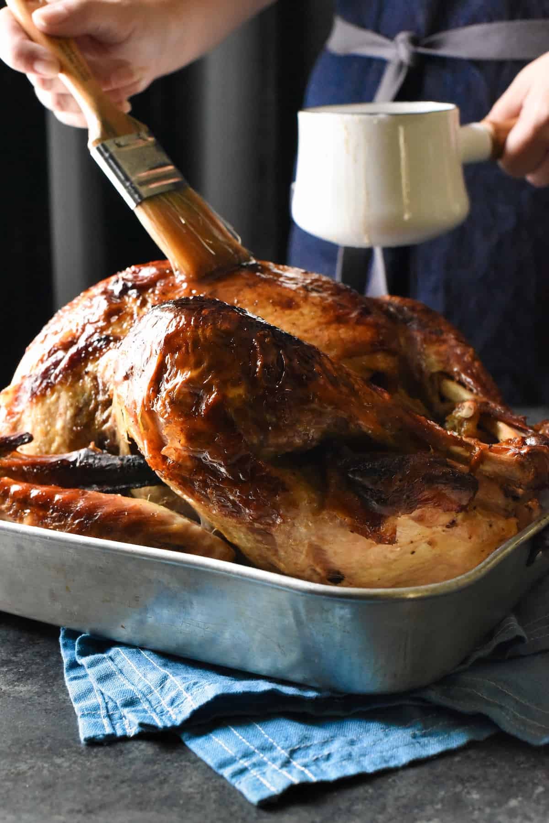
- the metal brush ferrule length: 4.8 cm.
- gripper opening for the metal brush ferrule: 3.3 cm.
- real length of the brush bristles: 5.4 cm.
